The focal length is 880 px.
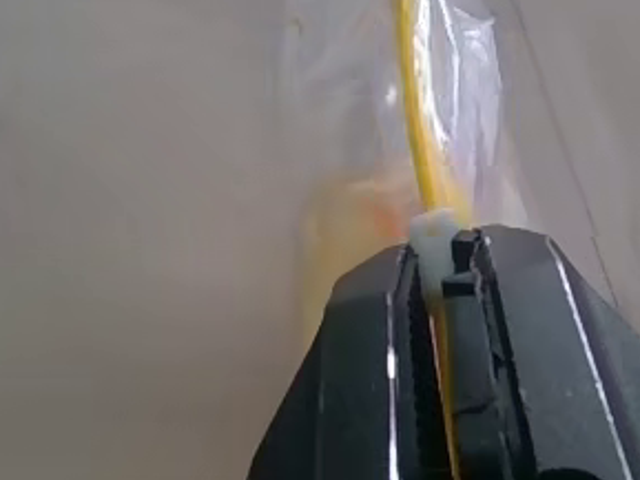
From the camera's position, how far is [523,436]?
6.4 centimetres

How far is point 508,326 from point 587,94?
0.795 feet

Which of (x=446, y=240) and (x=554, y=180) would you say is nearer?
(x=446, y=240)

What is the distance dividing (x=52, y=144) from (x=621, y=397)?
14.7cm

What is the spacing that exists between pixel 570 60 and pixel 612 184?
4.9cm

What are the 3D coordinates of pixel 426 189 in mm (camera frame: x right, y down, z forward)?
(13, -6, 102)

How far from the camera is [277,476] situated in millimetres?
67

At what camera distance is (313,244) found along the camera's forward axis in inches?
7.97

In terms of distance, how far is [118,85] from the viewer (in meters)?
0.199

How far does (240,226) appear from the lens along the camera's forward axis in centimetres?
19.8

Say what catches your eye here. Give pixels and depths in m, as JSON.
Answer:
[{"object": "white zip slider", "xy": [437, 240], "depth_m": 0.092}]

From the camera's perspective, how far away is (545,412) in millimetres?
65

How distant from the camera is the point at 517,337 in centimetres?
7.1

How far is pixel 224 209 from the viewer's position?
0.651 feet

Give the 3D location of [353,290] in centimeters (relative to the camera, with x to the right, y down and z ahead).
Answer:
(0.3, 0.5, 8.3)
